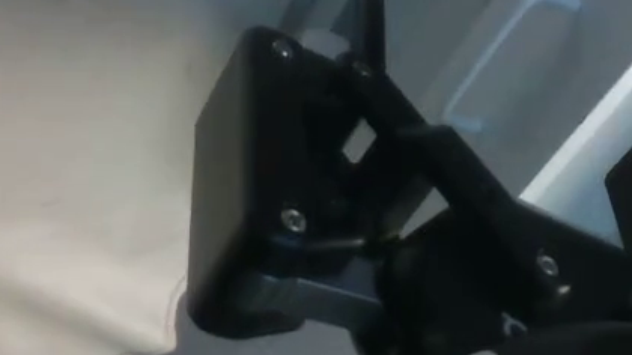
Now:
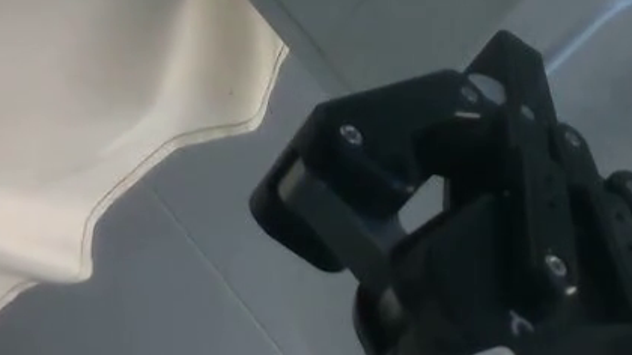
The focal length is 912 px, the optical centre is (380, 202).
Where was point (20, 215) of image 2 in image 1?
[114, 283]
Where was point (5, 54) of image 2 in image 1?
[101, 127]
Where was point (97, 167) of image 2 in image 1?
[179, 241]
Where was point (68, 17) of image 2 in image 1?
[152, 95]
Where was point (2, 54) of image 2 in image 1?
[99, 126]
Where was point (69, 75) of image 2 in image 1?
[154, 149]
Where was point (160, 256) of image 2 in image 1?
out of view
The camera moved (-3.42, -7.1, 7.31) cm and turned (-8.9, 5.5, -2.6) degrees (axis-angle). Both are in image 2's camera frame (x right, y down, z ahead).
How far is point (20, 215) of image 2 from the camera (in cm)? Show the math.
Same point in image 1: (114, 283)
Lens distortion: small
Without the rotation = (114, 283) rotated by (8.9, -5.5, 2.6) degrees = (16, 127)
Parallax in y = 127 − 215 = -88 px
Pixels from centre = 127 − 202 = -75 px
Depth = (focal length × move down − pixels from centre × move ahead) / parallax = (912 × (-7.1) − (-75) × 7.31) / (-88) = (-6475.2 − (-548.25)) / (-88) = -5926.95 / (-88) = 67.4 cm
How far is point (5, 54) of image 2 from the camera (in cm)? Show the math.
Same point in image 1: (101, 127)
Lens distortion: small
Without the rotation = (101, 127) rotated by (8.9, -5.5, 2.6) degrees = (0, -40)
Parallax in y = -40 − 54 = -94 px
Pixels from centre = -40 − 202 = -242 px
Depth = (focal length × move down − pixels from centre × move ahead) / parallax = (912 × (-7.1) − (-242) × 7.31) / (-94) = (-6475.2 − (-1769.02)) / (-94) = -4706.18 / (-94) = 50.1 cm
